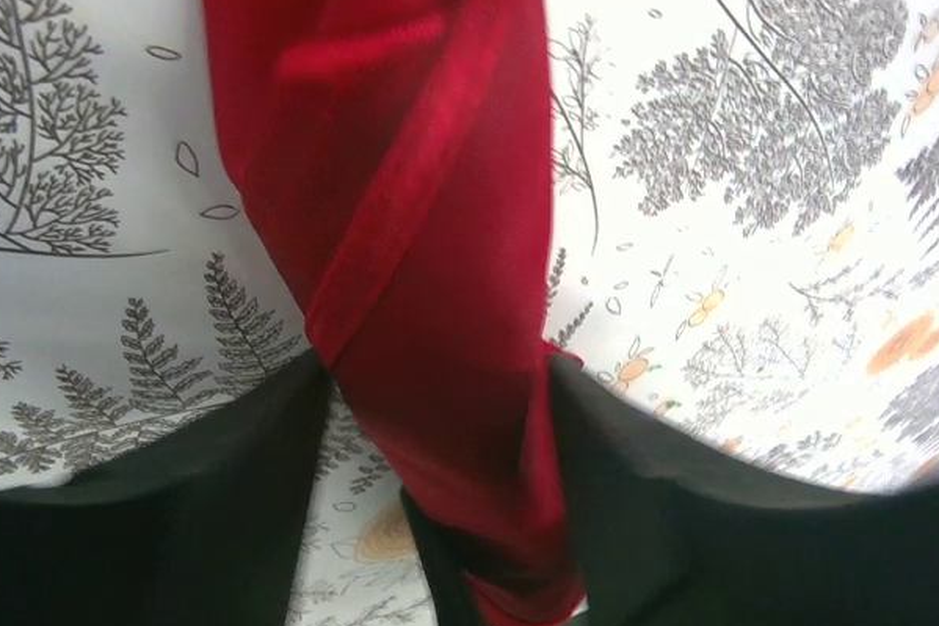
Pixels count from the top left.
From the tips of the fingers, how far is it to the bright red soft cloth napkin at (381, 88)?
A. 7cm B. 4cm
A. 7cm

